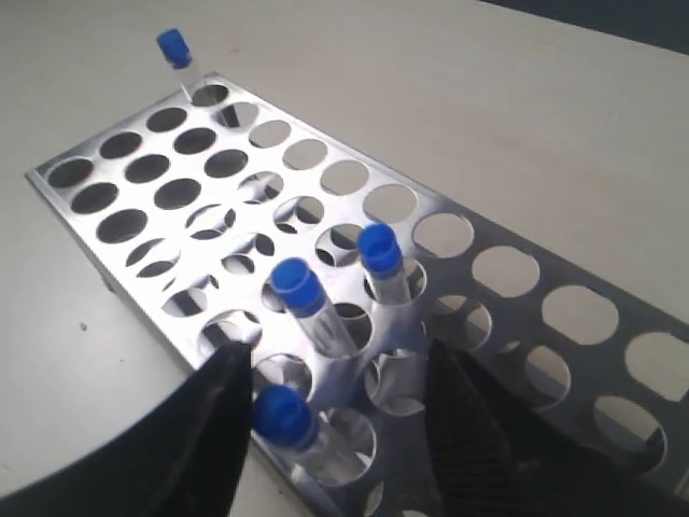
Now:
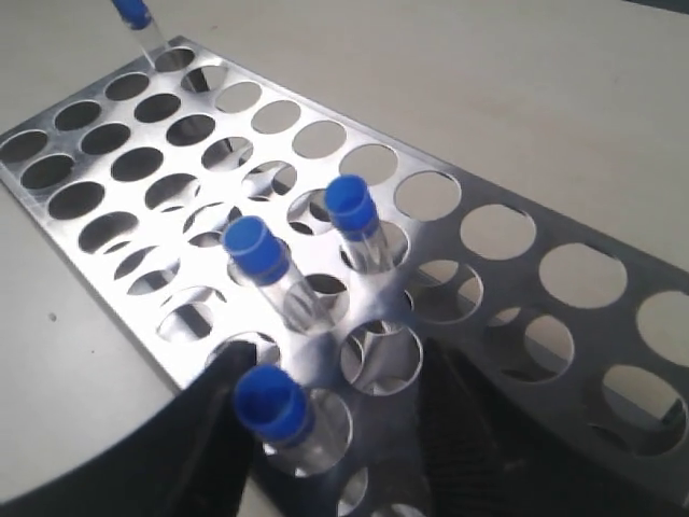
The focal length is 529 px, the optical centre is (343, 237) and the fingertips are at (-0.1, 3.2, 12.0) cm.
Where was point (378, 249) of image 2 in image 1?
[400, 286]
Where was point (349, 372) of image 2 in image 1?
[370, 393]
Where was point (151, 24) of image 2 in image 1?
[191, 63]
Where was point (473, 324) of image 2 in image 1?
[484, 352]
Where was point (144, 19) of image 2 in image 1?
[185, 60]
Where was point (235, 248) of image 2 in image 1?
[281, 287]
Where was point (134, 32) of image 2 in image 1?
[175, 71]
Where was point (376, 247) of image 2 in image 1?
[398, 284]
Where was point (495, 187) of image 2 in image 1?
[505, 231]
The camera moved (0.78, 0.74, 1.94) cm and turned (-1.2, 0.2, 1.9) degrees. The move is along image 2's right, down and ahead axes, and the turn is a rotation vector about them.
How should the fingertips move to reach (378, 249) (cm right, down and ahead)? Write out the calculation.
Match in image 1: (400, 286)
Lens distortion: small
Without the rotation = (400, 286) rotated by (1.2, -0.2, -1.9) degrees = (399, 273)
Disparity in y = 273 - 249 = 24 px
Pixels from centre = 273 - 237 = 36 px
Depth = (focal length × move down - pixels from centre × move ahead) / disparity = (529 × 0.74 - 36 × 1.94) / 24 = (391.46 - 69.84) / 24 = 321.62 / 24 = 13.4 cm
Right of the camera = (x - centre x) × depth / focal length = (378 - 343) × 13.4 / 529 = 0.9 cm
Down from the camera = (y - centre y) × depth / focal length = (249 - 237) × 13.4 / 529 = 0.3 cm
From the fingertips = (right, down, depth) - fingertips = (0.9, 0.3, 13.4) - (-0.1, 3.2, 12.0) = (1.0, -2.9, 1.4) cm
Between the fingers? no
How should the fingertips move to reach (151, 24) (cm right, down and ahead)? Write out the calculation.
Match in image 1: (191, 63)
Lens distortion: small
Without the rotation = (191, 63) rotated by (1.2, -0.2, -1.9) degrees = (182, 56)
Disparity in y = 56 - 24 = 32 px
Pixels from centre = 56 - 237 = -181 px
Depth = (focal length × move down - pixels from centre × move ahead) / disparity = (529 × 0.74 - (-181) × 1.94) / 32 = (391.46 - (-351.14)) / 32 = 742.6 / 32 = 23.2 cm
Right of the camera ≈ -8.3 cm
Down from the camera ≈ -9.2 cm
From the fingertips = (right, down, depth) - fingertips = (-8.3, -9.2, 23.2) - (-0.1, 3.2, 12.0) = (-8.2, -12.4, 11.2) cm
Between the fingers? no
